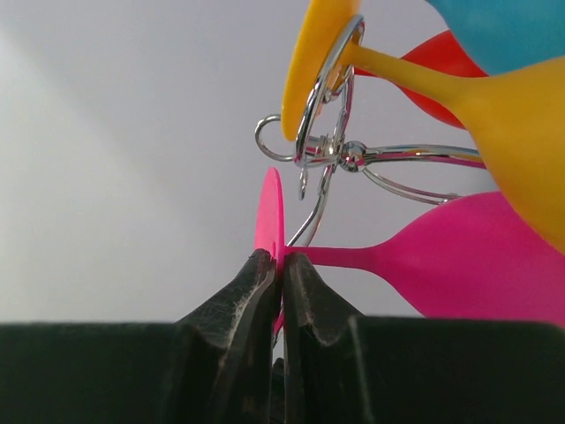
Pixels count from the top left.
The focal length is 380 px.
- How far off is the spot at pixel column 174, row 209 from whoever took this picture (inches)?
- It's roughly 27.2 in from the lens.
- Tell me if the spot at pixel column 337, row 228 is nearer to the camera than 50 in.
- yes
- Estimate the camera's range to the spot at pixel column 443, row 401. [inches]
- 1.2 in or so.
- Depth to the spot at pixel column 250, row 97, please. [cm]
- That's 64.6 cm.
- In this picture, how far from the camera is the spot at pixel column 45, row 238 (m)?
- Close to 0.720 m.
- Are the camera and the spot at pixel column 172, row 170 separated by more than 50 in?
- no
